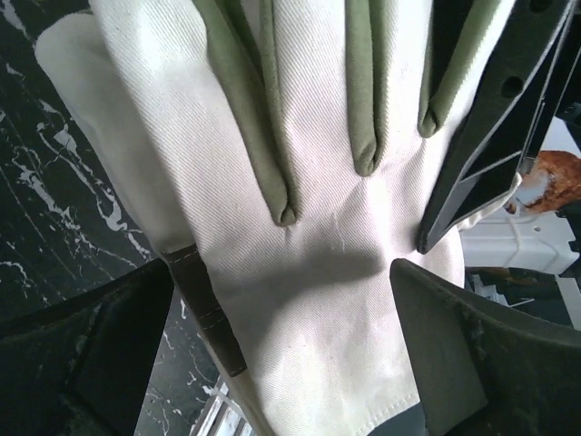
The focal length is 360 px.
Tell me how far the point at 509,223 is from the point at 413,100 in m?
0.366

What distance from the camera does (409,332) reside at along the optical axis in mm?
128

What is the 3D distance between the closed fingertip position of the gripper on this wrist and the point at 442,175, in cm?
8.2

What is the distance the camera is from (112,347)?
9.7cm

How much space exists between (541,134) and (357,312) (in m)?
0.138

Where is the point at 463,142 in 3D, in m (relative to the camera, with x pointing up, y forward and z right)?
(0.035, 0.158, 0.080)

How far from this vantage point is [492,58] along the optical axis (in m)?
0.155

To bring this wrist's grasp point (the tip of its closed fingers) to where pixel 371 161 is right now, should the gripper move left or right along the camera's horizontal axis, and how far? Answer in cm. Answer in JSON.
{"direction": "right", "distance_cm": 3.3}

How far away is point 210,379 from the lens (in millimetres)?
340

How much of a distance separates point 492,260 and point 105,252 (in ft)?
1.363

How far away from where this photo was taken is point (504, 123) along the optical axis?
17.9 centimetres

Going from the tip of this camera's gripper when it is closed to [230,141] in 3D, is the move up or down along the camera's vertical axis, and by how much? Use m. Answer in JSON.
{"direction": "up", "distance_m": 0.042}

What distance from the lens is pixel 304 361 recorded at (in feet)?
0.484

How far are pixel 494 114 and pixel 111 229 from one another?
288 mm

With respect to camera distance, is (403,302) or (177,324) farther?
(177,324)

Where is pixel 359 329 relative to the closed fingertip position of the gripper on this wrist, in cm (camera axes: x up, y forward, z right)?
(-3.0, 1.1, 3.5)

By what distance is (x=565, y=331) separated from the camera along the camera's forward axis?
7.4 cm

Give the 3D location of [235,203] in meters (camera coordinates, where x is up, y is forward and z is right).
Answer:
(0.005, 0.110, -0.015)

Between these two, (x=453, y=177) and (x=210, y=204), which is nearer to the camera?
(x=210, y=204)

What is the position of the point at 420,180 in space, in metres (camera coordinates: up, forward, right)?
(0.017, 0.151, 0.058)

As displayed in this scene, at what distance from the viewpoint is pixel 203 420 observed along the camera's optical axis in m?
0.321

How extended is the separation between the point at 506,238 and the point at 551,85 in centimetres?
27.5

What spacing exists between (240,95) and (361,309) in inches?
4.07

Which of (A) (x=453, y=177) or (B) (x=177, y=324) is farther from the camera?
(B) (x=177, y=324)

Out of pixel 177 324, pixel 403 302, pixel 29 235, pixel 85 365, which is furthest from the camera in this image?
pixel 177 324

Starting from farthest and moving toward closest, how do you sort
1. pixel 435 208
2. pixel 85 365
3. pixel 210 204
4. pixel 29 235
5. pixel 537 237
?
pixel 537 237 → pixel 29 235 → pixel 435 208 → pixel 210 204 → pixel 85 365

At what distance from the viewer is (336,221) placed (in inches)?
5.23
